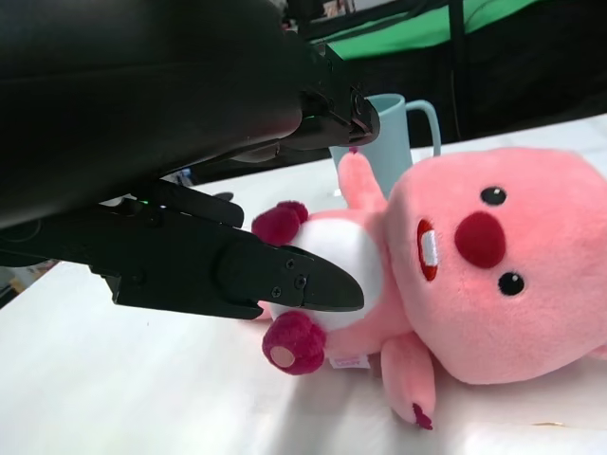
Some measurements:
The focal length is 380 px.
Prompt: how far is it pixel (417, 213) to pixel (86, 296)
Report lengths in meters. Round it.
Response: My estimate is 0.38 m.

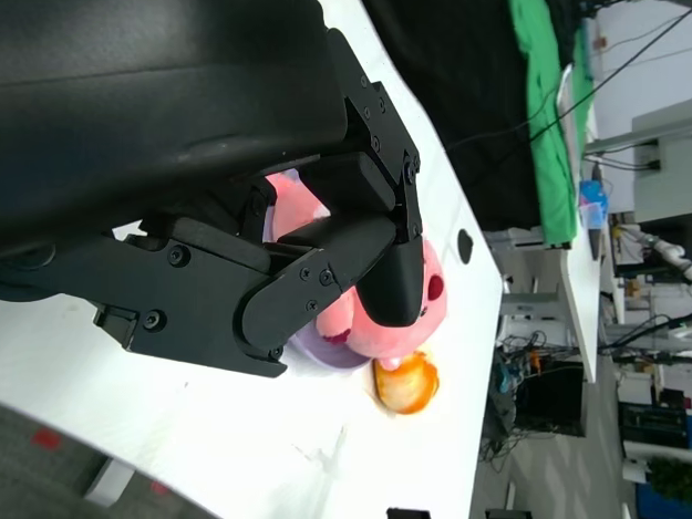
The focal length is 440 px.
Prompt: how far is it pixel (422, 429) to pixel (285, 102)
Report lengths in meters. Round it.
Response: My estimate is 0.55 m.

